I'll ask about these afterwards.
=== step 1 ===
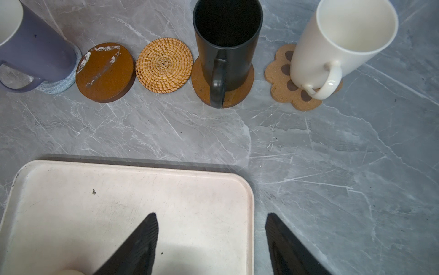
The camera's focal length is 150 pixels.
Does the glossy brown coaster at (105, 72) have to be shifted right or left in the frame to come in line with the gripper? right
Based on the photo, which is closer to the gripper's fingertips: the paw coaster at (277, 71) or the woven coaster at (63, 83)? paw coaster
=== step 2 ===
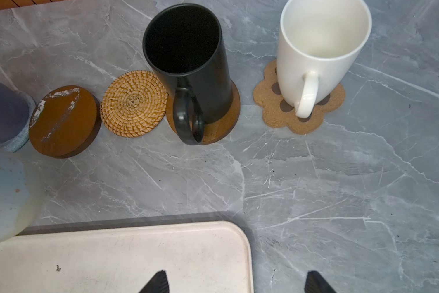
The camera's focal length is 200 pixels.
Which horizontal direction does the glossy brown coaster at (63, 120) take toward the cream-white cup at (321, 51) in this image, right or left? right
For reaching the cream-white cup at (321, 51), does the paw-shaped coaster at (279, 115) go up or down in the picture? up
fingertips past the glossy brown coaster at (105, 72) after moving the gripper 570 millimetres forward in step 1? Yep.
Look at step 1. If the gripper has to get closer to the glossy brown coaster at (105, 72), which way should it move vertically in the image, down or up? up
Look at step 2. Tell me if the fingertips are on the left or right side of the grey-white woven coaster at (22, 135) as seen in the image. right
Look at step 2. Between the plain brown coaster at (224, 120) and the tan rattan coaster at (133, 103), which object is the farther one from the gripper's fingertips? tan rattan coaster
